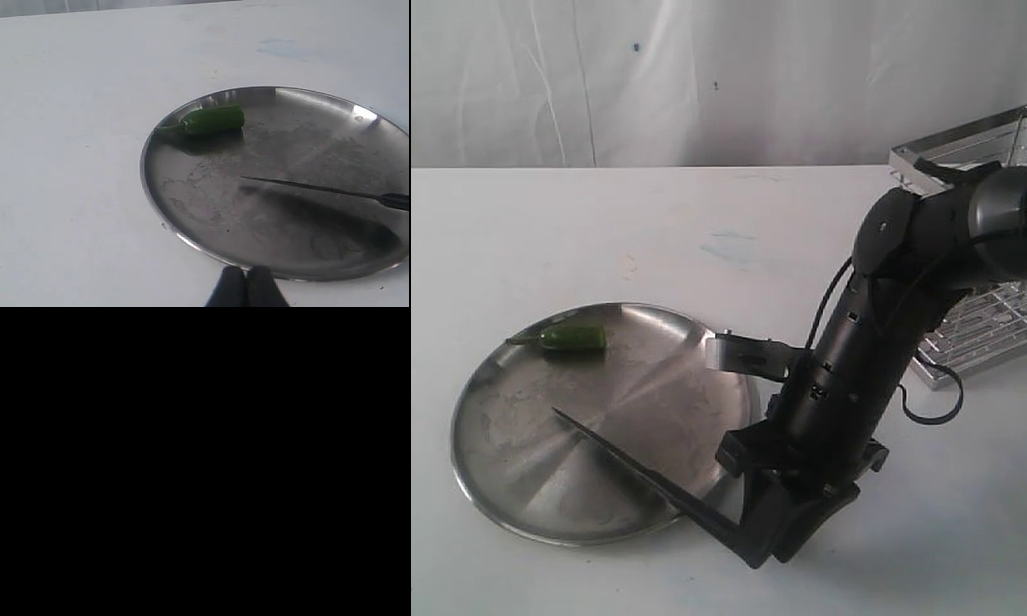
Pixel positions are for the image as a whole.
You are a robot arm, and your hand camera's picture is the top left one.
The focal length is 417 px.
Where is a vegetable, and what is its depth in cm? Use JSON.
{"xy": [212, 121], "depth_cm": 39.9}
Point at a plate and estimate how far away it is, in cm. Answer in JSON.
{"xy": [310, 128], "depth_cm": 43.0}
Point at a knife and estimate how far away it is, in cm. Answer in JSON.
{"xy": [378, 197], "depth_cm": 33.9}
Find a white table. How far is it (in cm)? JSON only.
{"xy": [54, 170], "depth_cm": 35.5}
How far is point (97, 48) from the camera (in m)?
0.56
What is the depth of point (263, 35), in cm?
64.7
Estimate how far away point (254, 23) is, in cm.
68.7
